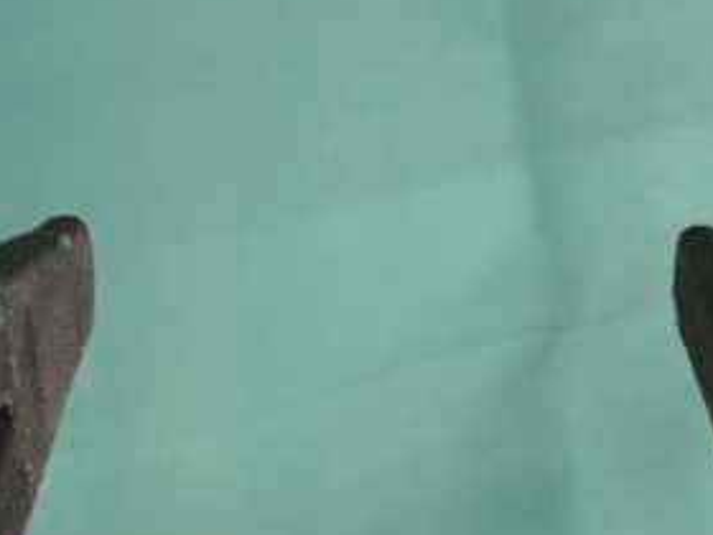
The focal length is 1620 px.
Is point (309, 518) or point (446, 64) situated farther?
point (309, 518)

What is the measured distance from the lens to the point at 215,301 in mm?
468

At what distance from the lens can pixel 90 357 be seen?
0.47 metres

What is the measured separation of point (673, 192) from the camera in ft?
1.56

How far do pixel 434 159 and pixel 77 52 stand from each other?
10.4 centimetres

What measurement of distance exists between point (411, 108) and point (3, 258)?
31.0 centimetres

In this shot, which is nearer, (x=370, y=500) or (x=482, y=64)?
(x=482, y=64)

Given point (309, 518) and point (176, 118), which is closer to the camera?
point (176, 118)

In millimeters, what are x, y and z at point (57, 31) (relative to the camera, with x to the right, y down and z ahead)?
(-79, -62, 426)

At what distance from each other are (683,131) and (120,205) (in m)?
0.16

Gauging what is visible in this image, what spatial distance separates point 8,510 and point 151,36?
0.980 ft

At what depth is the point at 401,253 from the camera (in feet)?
1.54

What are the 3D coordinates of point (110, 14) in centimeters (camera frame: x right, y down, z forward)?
(-6.5, -6.7, 42.6)

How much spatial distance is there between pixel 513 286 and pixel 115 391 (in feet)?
0.40

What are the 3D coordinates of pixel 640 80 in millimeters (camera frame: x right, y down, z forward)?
(81, -53, 459)

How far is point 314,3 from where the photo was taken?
0.43 meters

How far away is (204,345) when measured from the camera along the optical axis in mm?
474

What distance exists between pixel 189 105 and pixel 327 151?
0.04 metres

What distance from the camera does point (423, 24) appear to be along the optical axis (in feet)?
1.45

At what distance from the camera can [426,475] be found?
1.661 ft

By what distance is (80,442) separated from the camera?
0.48m
